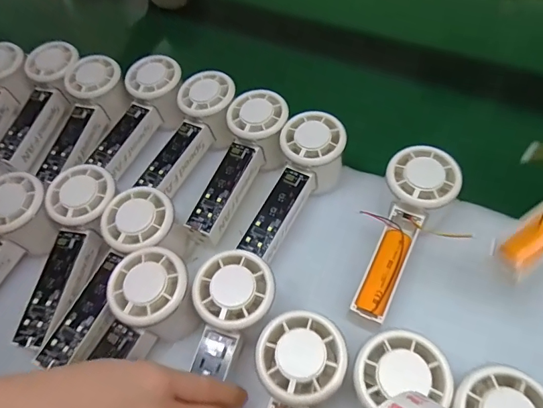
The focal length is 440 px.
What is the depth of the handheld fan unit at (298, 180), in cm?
39.3
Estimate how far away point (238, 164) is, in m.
0.39
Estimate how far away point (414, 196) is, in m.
0.34
